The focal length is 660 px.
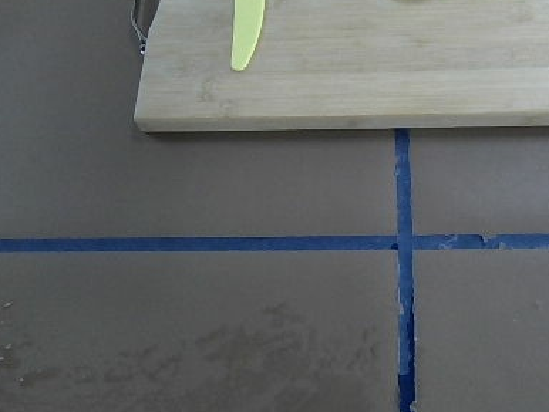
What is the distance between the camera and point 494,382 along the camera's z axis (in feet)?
1.231

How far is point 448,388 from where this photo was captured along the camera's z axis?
378mm

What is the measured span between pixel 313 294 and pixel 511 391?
13.3cm

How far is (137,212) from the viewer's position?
1.519 ft

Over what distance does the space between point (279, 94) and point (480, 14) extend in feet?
0.499

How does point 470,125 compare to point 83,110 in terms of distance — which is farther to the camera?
point 83,110

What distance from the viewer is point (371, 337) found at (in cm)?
39.9

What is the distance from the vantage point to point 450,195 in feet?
1.398

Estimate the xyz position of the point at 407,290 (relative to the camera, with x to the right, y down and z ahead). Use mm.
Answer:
(83, 53, 406)

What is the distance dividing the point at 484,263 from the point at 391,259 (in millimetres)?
58

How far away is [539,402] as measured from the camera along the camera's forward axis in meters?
0.366

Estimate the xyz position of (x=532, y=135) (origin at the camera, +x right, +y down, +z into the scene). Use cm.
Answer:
(17.4, -4.8, 43.3)

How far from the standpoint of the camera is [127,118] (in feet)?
1.624

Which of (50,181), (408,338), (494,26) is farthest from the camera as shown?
(50,181)

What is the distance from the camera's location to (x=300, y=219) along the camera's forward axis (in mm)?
439

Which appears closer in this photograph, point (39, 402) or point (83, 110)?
point (39, 402)

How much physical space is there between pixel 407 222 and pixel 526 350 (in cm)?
10.9

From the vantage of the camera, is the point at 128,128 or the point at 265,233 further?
the point at 128,128

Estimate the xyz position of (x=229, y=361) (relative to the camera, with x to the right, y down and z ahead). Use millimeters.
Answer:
(-28, 97, 410)

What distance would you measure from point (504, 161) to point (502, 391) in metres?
0.151

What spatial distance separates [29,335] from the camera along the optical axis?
0.441m

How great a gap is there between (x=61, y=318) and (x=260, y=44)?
0.763 feet

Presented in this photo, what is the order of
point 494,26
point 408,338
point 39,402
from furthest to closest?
point 494,26 → point 39,402 → point 408,338
